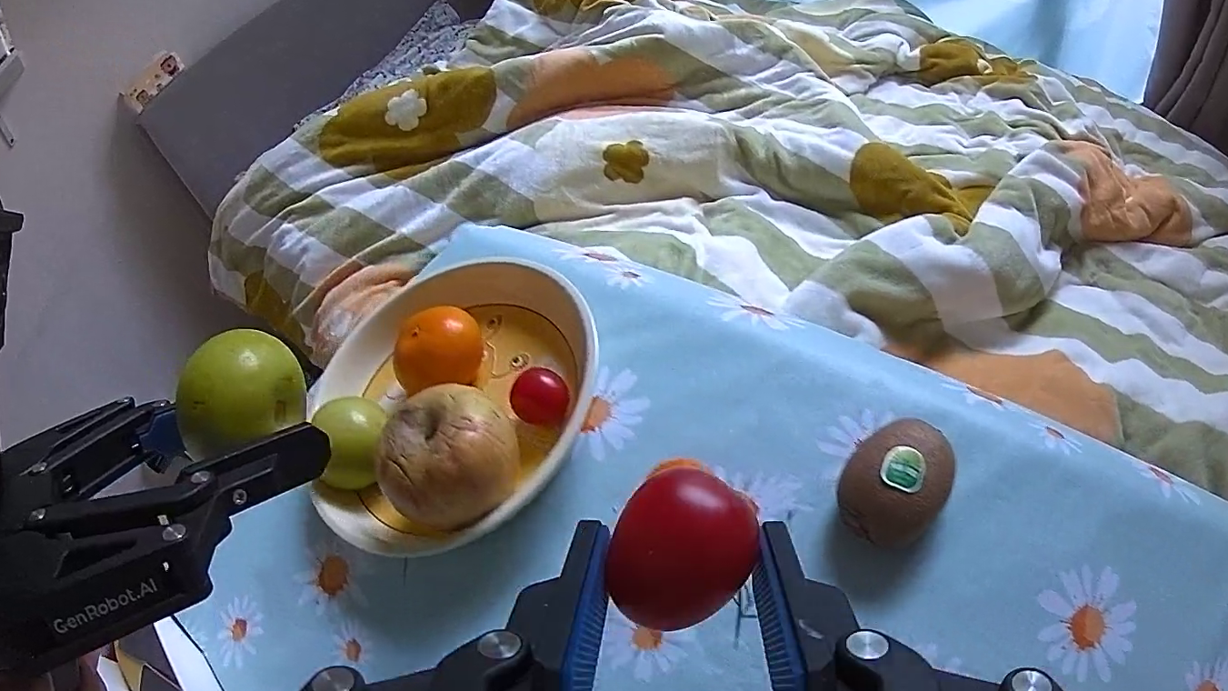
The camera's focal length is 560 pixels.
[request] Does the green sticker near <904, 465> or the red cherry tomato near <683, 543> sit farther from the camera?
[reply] The green sticker.
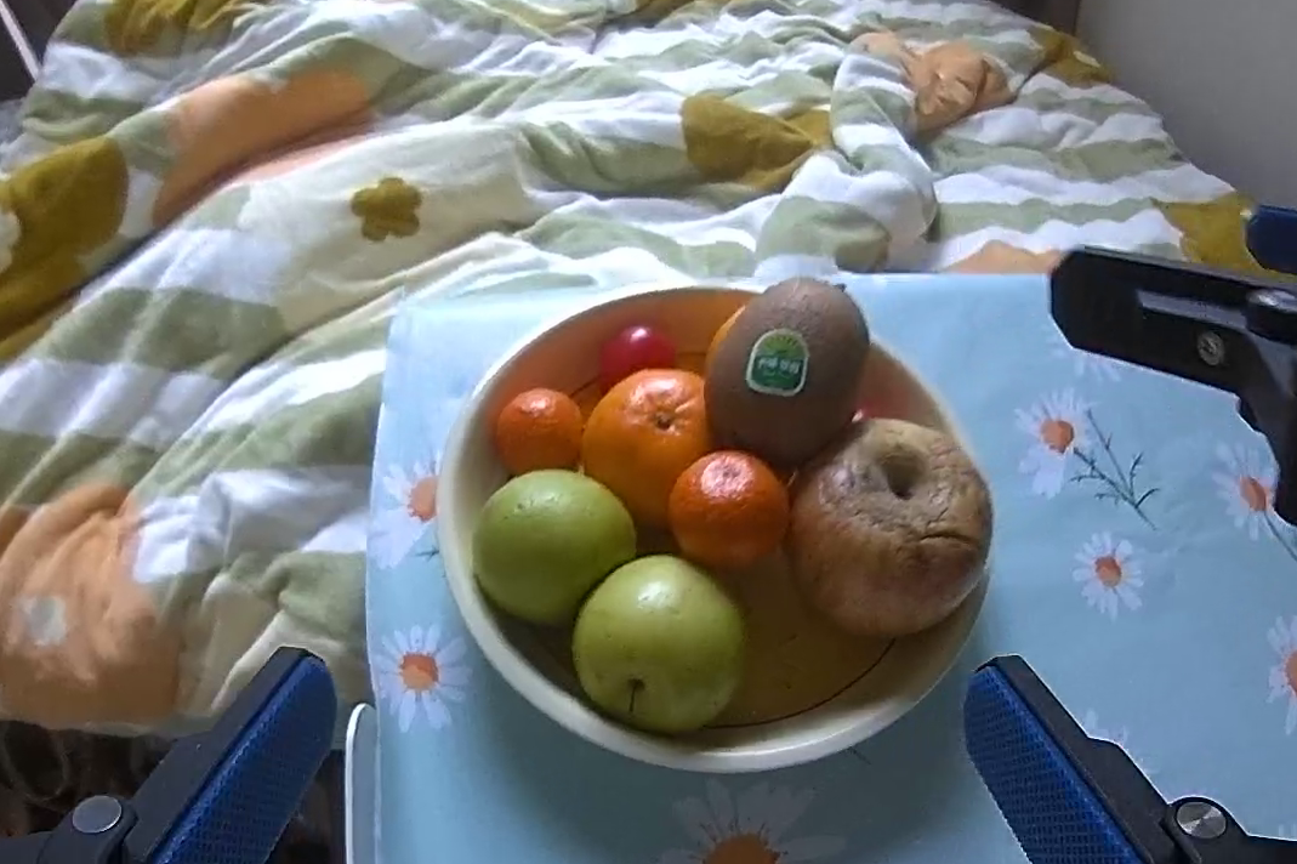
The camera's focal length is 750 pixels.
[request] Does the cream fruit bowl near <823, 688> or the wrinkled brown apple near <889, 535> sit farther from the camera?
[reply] The cream fruit bowl.
